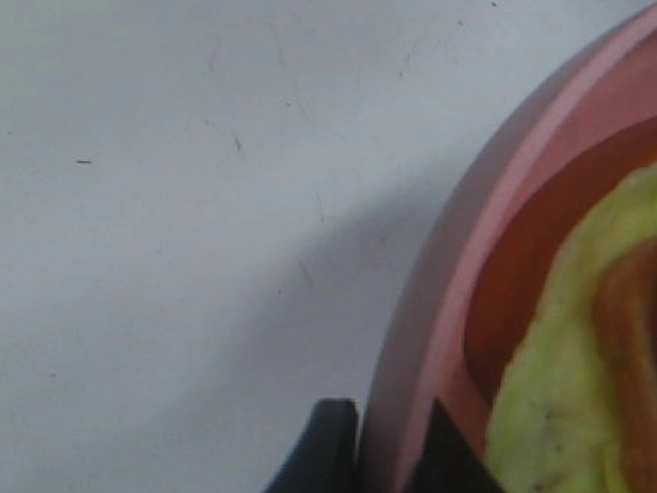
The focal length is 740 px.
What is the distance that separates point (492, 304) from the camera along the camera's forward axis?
12.2 cm

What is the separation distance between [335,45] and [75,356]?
5.94 inches

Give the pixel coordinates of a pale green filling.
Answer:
(566, 407)

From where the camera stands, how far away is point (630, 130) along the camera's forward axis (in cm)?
13.6

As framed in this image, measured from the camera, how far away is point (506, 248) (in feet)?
0.411

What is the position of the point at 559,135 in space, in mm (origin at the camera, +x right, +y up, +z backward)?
(41, 20, -130)

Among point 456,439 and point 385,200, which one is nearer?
point 456,439

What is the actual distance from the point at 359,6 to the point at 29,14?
0.407 feet

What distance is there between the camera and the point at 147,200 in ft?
0.855

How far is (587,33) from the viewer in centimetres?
37.2

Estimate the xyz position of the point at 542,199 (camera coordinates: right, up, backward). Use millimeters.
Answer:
(37, 8, -128)

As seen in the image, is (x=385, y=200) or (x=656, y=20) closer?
(x=656, y=20)

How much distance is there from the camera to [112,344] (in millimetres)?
256

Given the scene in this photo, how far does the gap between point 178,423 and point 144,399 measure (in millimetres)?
16

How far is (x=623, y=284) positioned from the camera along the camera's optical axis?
11.5 cm

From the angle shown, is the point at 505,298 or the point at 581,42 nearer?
the point at 505,298

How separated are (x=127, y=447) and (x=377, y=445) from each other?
0.180 metres

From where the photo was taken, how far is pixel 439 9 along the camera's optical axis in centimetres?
32.3
